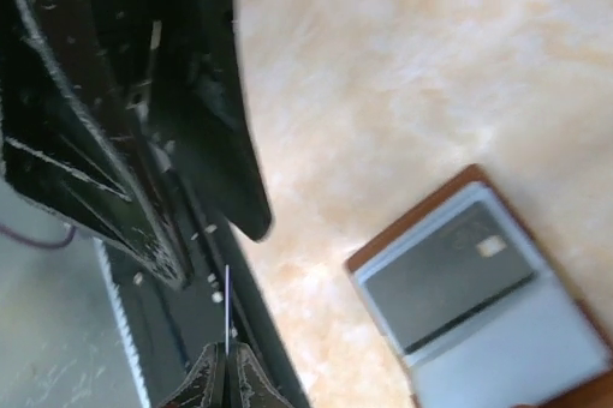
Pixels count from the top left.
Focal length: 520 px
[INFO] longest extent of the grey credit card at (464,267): 8.3 centimetres
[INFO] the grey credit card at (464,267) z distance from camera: 29.2 centimetres
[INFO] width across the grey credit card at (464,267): 5.2 centimetres
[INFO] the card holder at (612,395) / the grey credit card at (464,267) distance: 9.8 centimetres
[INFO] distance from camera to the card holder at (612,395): 22.0 centimetres
